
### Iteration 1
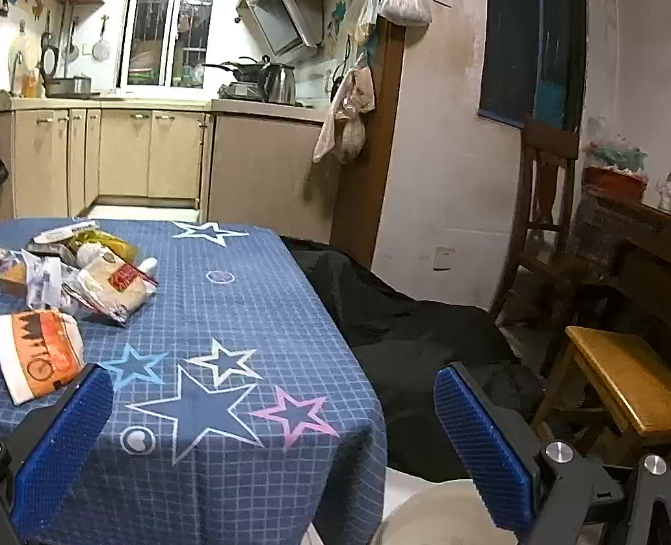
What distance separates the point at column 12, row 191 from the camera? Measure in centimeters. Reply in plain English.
The depth of the point at column 12, row 191 is 116.9cm.
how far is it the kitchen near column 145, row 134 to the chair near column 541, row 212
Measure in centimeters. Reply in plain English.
The distance of the kitchen near column 145, row 134 from the chair near column 541, row 212 is about 263.4cm.

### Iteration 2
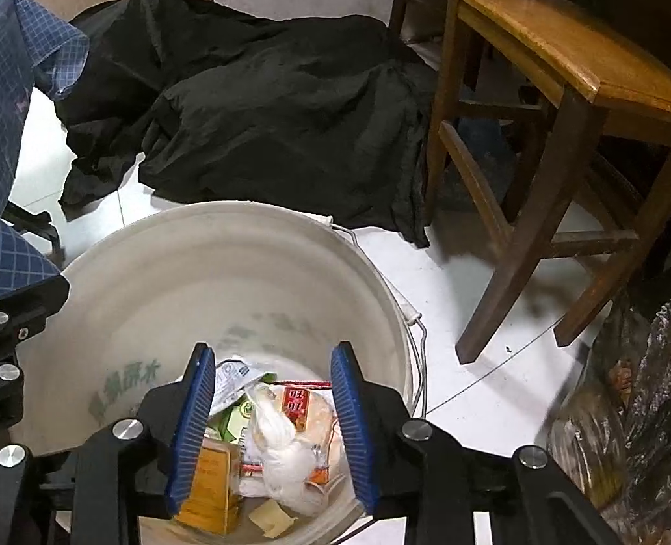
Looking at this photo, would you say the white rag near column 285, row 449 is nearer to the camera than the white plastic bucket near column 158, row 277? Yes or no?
no
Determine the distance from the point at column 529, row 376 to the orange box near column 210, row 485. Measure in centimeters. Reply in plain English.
Between the point at column 529, row 376 and the orange box near column 210, row 485, the distance is 51.0cm.
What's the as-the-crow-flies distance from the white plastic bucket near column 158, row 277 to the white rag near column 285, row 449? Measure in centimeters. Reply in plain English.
The Euclidean distance from the white plastic bucket near column 158, row 277 to the white rag near column 285, row 449 measures 19.7cm.
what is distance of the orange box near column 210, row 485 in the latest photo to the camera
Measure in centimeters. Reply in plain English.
Along the camera's viewing axis, the orange box near column 210, row 485 in the latest photo is 30.6cm out.
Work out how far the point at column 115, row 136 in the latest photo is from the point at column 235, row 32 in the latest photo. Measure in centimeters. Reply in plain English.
The actual distance between the point at column 115, row 136 in the latest photo and the point at column 235, row 32 in the latest photo is close to 43.3cm.
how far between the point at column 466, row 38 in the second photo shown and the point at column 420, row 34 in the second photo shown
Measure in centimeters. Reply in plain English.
The distance from the point at column 466, row 38 in the second photo shown to the point at column 420, row 34 in the second photo shown is 112.1cm.
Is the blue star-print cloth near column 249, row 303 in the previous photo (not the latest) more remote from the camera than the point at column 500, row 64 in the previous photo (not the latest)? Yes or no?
no
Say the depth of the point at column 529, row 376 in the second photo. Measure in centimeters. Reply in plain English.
The camera sees the point at column 529, row 376 in the second photo at a depth of 58.6cm.
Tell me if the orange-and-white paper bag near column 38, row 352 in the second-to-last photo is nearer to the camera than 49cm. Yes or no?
yes
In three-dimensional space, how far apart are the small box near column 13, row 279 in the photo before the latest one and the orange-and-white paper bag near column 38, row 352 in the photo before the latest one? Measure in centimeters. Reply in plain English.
Between the small box near column 13, row 279 in the photo before the latest one and the orange-and-white paper bag near column 38, row 352 in the photo before the latest one, the distance is 18.7cm.
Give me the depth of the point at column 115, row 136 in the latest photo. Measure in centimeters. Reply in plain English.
The estimated depth of the point at column 115, row 136 in the latest photo from the camera is 84.4cm.
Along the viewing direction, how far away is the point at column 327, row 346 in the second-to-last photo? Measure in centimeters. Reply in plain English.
The distance between the camera and the point at column 327, row 346 in the second-to-last photo comes out to 45.4cm.
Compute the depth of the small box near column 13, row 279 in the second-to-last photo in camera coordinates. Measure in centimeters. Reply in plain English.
As far as I can tell, the small box near column 13, row 279 in the second-to-last photo is 38.8cm from the camera.
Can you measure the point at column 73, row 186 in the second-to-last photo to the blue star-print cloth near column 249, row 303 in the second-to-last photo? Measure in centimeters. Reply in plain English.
The straight-line distance between the point at column 73, row 186 in the second-to-last photo and the blue star-print cloth near column 249, row 303 in the second-to-last photo is 212.2cm.
